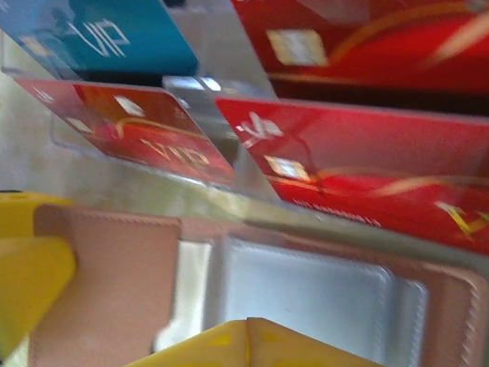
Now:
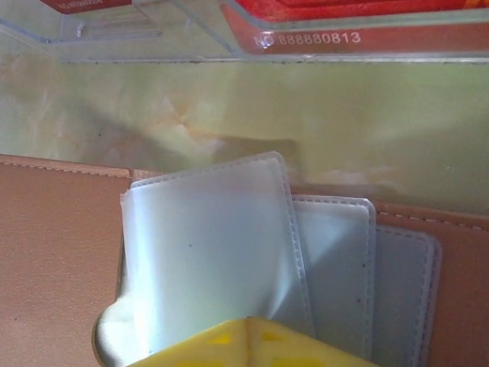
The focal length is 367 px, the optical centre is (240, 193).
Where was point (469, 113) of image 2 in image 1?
out of view
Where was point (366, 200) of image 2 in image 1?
moved
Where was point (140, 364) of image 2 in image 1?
on the gripper
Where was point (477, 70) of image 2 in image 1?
out of view
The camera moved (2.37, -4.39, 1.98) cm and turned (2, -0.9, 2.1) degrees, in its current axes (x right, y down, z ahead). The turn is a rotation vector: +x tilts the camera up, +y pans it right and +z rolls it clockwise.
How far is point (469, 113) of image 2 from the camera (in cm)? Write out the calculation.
Match in image 1: out of view, so can't triangulate
Depth ≈ 7.1 cm
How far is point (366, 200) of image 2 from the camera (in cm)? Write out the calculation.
Match in image 1: it moved, so can't triangulate
Depth ≈ 8.2 cm
